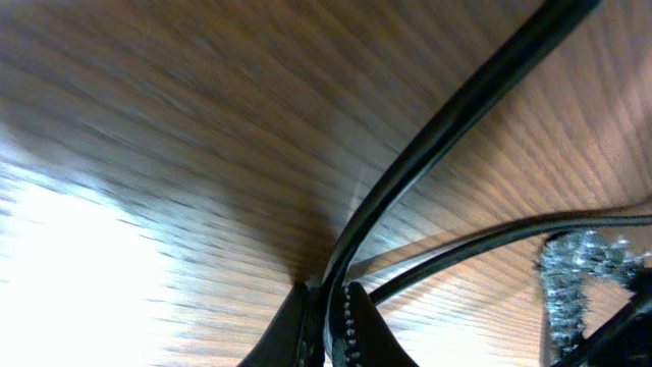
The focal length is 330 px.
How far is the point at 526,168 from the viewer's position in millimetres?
86

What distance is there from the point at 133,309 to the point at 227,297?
0.073 ft

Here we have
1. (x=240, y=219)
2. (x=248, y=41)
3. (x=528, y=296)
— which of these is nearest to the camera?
(x=248, y=41)

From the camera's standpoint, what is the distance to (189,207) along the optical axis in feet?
0.209

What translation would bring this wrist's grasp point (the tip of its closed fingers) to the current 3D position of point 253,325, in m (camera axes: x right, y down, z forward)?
(-0.023, 0.011, 0.008)

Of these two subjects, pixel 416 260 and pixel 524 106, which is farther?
pixel 416 260

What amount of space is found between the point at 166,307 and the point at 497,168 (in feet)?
0.298

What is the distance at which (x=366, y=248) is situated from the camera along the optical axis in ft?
0.292

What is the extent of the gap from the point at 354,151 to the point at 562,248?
11.2 cm

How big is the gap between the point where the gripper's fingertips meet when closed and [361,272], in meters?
0.013

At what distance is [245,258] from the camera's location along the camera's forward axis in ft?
0.260

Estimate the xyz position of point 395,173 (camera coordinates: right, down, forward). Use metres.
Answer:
(0.015, -0.002, 0.073)

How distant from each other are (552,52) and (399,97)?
0.031m

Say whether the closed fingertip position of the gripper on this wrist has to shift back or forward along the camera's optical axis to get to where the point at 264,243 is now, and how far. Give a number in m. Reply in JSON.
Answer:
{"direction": "back", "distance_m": 0.018}

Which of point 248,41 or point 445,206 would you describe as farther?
point 445,206

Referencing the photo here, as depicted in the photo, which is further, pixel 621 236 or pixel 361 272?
pixel 621 236

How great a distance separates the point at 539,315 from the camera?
189 mm

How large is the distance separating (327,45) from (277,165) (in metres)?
0.024

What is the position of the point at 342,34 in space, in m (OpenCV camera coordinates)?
(0.002, -0.022, 0.049)

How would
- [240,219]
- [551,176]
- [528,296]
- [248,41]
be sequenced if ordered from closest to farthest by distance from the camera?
[248,41] → [240,219] → [551,176] → [528,296]

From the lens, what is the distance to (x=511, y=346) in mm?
223

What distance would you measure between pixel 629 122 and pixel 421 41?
0.071 meters

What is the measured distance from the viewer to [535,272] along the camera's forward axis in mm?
140

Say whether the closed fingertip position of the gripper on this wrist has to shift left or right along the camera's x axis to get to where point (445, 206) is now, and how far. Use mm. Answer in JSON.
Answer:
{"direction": "right", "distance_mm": 32}

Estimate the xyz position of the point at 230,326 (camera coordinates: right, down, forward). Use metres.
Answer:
(-0.030, 0.043, 0.100)

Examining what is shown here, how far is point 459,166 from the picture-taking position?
78 millimetres

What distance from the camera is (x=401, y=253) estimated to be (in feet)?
0.317
